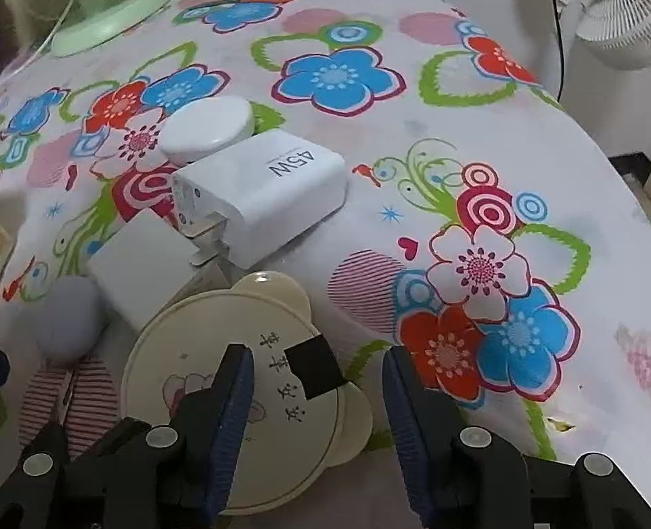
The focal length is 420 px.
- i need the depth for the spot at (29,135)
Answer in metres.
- about 0.279 metres
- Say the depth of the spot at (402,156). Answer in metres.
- about 0.196 metres
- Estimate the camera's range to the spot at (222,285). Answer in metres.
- about 0.152 metres
